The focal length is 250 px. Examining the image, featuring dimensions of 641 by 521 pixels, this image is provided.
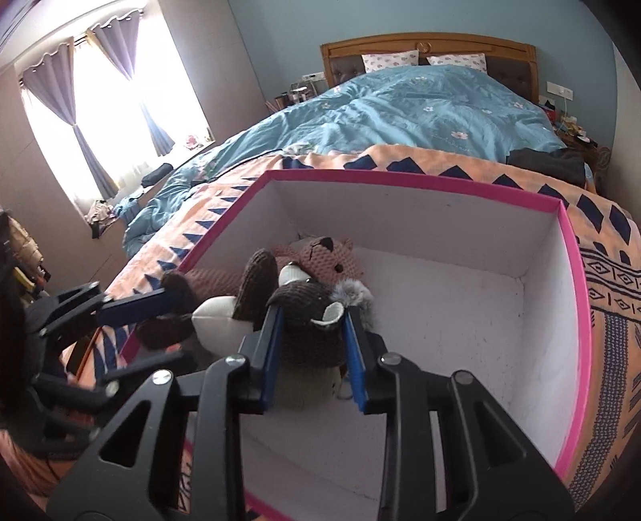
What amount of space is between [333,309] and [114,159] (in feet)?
8.271

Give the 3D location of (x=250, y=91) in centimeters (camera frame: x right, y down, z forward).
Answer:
(-66.8, -177.1, 226.1)

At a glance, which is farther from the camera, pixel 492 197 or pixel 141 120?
pixel 141 120

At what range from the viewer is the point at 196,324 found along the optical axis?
0.455 ft

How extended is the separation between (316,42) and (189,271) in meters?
2.393

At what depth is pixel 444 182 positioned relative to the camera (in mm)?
168

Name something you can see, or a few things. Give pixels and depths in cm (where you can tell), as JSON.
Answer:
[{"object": "pink-rimmed box", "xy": [577, 321]}, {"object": "pink knitted bear", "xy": [329, 260], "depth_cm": 20.7}, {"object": "brown plush dog", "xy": [308, 324], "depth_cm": 12.0}]

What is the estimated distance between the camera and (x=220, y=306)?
0.141 m

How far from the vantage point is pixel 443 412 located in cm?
6.0

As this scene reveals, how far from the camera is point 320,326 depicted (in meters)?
0.117

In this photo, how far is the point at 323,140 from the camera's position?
770 mm

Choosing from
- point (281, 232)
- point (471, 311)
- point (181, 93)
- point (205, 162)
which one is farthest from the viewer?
point (181, 93)

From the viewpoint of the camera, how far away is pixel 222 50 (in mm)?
1789

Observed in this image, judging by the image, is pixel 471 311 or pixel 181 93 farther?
pixel 181 93

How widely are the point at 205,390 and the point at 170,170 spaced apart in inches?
92.10

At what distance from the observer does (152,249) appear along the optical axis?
0.446 m

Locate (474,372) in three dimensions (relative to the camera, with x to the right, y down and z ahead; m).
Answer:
(0.136, 0.100, 0.153)

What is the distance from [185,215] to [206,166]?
617 mm
